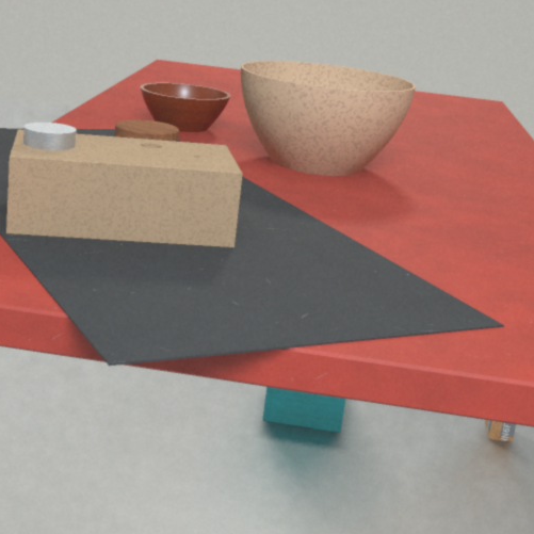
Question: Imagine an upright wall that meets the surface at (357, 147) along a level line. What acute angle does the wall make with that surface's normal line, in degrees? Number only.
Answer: 60

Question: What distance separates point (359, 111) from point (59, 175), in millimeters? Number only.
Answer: 366

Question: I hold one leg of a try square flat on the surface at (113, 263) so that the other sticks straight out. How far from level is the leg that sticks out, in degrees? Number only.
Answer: 90

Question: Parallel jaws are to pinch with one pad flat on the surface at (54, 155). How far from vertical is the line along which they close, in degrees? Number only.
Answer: 2

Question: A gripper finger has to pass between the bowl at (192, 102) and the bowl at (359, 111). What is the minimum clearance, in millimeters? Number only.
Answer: 61

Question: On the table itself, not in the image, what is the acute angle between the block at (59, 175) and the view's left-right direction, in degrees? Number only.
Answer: 9

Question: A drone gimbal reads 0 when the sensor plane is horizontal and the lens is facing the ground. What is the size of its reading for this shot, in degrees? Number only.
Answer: 72

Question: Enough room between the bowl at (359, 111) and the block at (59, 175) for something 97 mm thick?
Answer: Yep

